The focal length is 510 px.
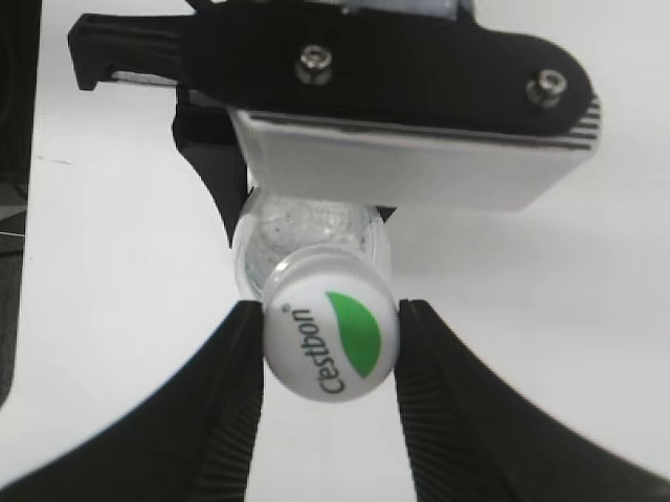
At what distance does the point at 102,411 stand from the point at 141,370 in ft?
0.11

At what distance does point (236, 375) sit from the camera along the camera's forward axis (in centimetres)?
9.1

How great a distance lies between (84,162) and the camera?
26.8 cm

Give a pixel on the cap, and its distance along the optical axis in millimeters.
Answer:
[332, 339], 108 millimeters

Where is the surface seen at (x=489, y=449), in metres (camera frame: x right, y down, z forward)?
(0.019, 0.027, 0.065)

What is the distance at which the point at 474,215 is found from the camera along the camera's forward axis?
0.30 metres

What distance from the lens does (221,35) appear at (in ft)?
0.30

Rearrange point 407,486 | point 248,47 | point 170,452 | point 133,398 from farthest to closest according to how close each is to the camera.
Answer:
point 407,486 > point 133,398 > point 248,47 > point 170,452

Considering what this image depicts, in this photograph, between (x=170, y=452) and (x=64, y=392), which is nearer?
(x=170, y=452)

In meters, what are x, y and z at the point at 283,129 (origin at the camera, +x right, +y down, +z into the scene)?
(-0.010, -0.018, 0.091)

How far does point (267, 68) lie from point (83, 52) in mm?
100

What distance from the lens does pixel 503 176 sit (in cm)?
10.5

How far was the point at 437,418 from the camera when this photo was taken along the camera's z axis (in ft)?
0.28

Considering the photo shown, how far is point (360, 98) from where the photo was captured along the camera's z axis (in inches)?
3.62

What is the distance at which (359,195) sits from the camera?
110mm

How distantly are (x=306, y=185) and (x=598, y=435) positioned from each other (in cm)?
31.8

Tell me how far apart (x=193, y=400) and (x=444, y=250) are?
9.31 inches

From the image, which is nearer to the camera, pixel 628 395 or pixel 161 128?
pixel 161 128
